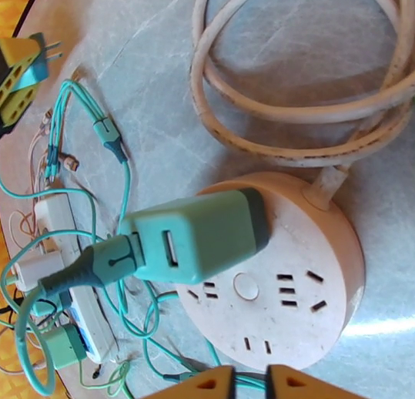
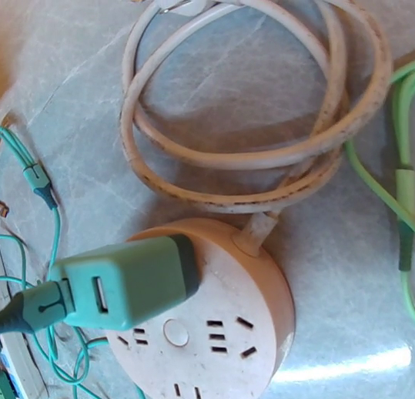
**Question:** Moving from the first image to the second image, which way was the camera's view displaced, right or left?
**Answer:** Right

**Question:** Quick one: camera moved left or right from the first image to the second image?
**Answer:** Right

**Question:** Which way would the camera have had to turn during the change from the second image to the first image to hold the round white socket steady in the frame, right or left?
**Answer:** Right

